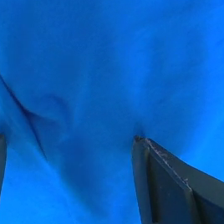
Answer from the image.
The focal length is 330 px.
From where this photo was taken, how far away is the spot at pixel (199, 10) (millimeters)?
roughly 141 mm

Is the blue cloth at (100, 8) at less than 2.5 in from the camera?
no

